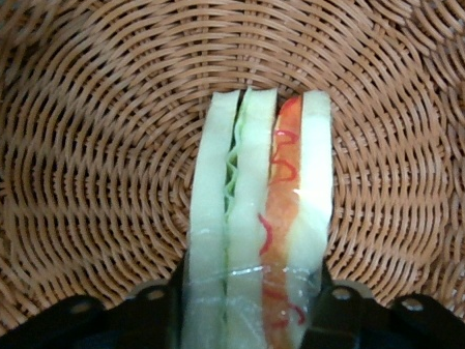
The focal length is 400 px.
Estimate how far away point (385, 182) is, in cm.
19.0
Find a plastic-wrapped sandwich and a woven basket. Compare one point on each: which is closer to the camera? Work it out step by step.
Plastic-wrapped sandwich: at (262, 182), depth ~ 14.5 cm
Woven basket: at (115, 4), depth ~ 17.4 cm
Compare the depths: 14.5 < 17.4
Closer: plastic-wrapped sandwich
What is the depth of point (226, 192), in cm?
14.4
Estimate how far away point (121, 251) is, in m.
0.189
